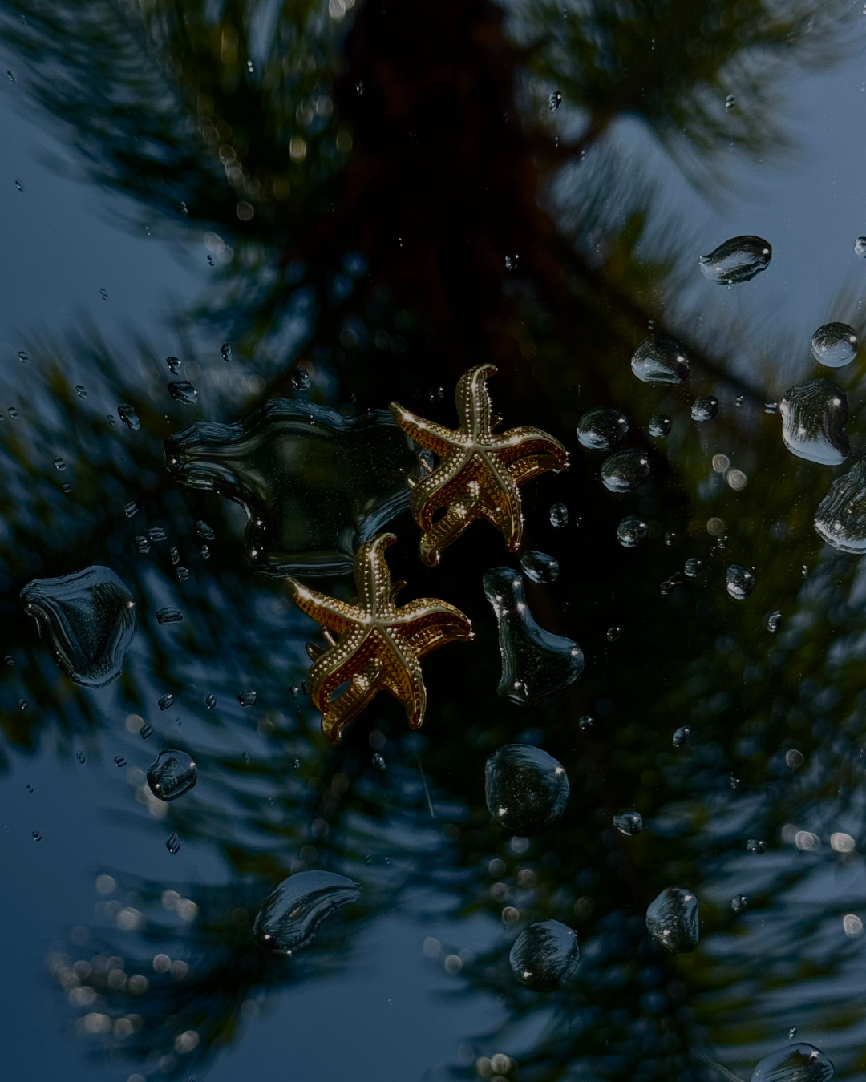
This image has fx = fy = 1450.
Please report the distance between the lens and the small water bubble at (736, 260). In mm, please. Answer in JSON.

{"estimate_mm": 162}

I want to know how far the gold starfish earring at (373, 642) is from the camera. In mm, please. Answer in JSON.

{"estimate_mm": 155}

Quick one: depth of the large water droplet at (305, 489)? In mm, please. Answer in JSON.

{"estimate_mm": 163}

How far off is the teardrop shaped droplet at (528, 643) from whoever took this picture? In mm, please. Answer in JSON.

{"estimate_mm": 160}

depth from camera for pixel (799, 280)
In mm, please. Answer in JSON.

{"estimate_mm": 163}

